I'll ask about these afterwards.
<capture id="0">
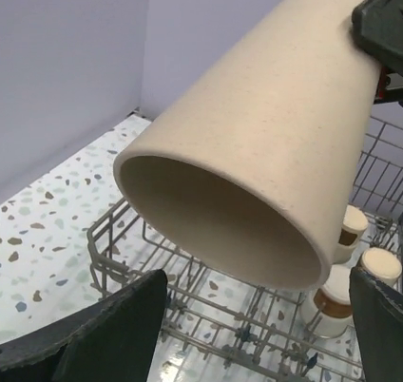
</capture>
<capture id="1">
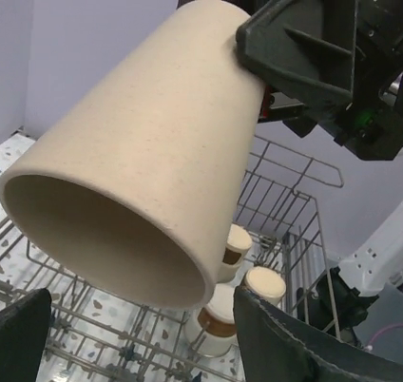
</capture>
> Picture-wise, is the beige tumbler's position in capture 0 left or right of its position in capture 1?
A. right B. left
A. right
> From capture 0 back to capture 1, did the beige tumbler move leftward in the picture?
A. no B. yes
B. yes
